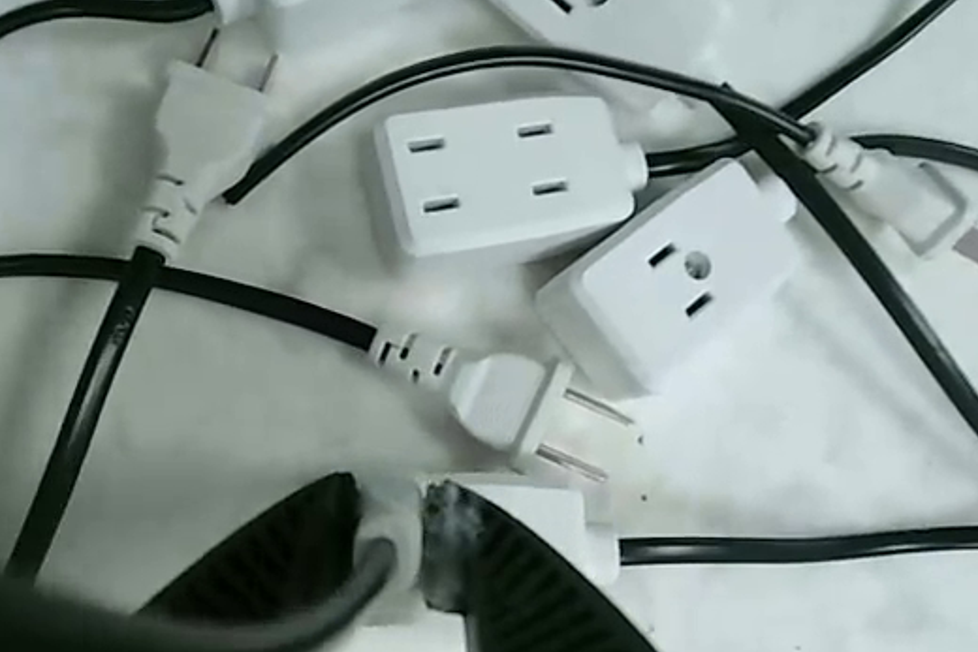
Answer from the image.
Please work out how wide the white grounded outlet @ (687, 277) is.
A) 0.7 cm
B) 0.3 cm
C) 2.8 cm
D) 1.4 cm
Answer:
C)
Along its longest axis, how long is the white grounded outlet @ (687, 277)?
A) 14.7 cm
B) 5.2 cm
C) 7.4 cm
D) 10.4 cm
Answer:
B)
what is distance between the loose two-prong plug @ (536, 408) and the white two-socket outlet @ (508, 177)
A) 6.8 cm
B) 4.7 cm
C) 10.0 cm
Answer:
B)
From where this photo was taken, how far away is the white grounded outlet @ (687, 277)?
A) 5.1 cm
B) 17.5 cm
C) 9.5 cm
D) 32.4 cm
Answer:
B)
